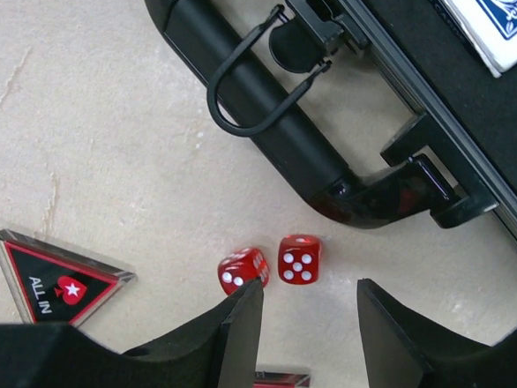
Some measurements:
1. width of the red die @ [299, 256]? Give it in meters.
~0.017 meters
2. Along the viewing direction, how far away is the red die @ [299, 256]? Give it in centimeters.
~16.2 centimeters
